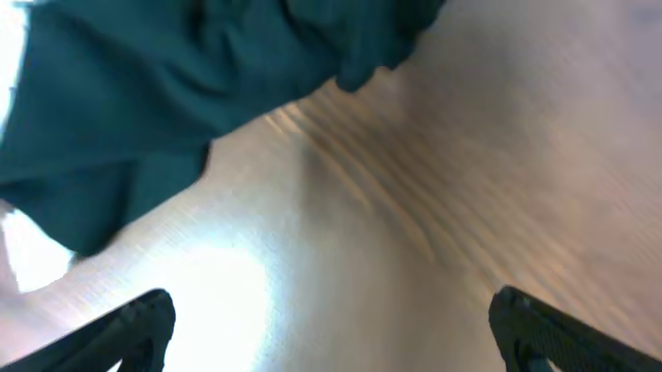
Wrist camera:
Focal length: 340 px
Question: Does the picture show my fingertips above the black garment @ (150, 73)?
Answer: No.

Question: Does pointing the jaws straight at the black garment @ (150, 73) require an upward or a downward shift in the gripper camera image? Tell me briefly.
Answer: Nudge it up.

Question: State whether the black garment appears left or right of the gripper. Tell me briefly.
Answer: It's left for the black garment.

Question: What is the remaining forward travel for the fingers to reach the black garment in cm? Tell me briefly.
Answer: 13.9 cm from the fingertips.

